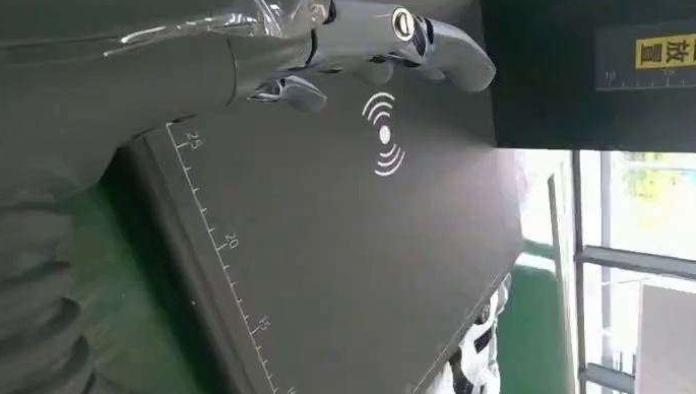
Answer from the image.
Of point (152, 383) and point (431, 8), which sits deeper in the scene?
Options: point (152, 383) | point (431, 8)
=> point (431, 8)
Depth reading at point (157, 207)?
Options: 18.3 cm | 39.1 cm
=> 18.3 cm
Say the depth of point (453, 94).
Options: 53.6 cm | 33.9 cm
=> 33.9 cm
Find the real distance, not the image one, between point (152, 383) and point (157, 207).
Options: 9.4 cm | 4.8 cm
=> 9.4 cm
